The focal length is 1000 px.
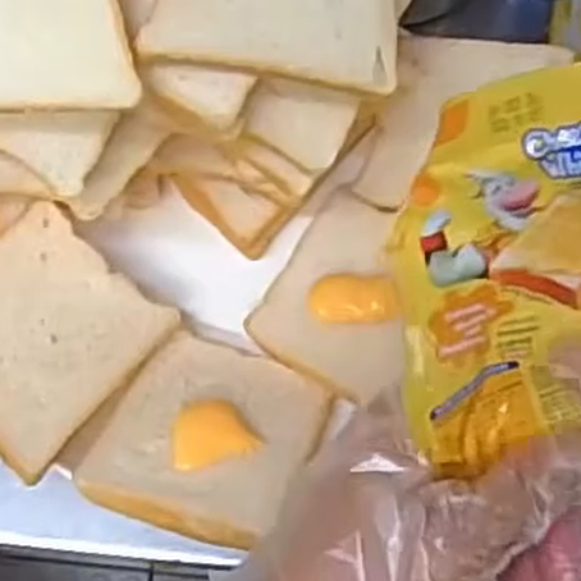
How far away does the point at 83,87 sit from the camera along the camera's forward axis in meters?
0.339

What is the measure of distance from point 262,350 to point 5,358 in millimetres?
116

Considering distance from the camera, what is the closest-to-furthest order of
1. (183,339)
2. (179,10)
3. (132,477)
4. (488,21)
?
(179,10)
(132,477)
(183,339)
(488,21)

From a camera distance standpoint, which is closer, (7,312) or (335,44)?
(335,44)

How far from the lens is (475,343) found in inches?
11.88

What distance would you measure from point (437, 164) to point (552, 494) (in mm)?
104

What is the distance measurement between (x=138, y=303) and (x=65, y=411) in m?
0.057

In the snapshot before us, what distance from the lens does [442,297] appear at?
29.1cm

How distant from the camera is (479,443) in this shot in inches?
12.24

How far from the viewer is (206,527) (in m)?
0.394

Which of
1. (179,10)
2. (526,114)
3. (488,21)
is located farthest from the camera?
(488,21)

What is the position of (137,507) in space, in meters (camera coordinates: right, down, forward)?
(-0.060, 0.084, 0.393)

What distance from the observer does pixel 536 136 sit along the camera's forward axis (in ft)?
0.876

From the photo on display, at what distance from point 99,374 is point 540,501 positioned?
20.1cm

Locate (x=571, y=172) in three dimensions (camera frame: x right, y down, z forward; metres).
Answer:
(0.075, -0.032, 0.269)

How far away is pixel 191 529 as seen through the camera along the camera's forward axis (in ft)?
1.290

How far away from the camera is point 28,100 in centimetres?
34.2

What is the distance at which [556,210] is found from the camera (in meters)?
0.281

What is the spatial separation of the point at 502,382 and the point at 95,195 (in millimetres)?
189

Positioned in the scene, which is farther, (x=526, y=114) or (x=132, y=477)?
(x=132, y=477)

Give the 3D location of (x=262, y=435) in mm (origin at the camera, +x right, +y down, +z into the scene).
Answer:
(-12, 60, 421)

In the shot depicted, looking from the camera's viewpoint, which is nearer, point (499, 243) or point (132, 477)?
point (499, 243)

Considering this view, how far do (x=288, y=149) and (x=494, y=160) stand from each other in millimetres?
144
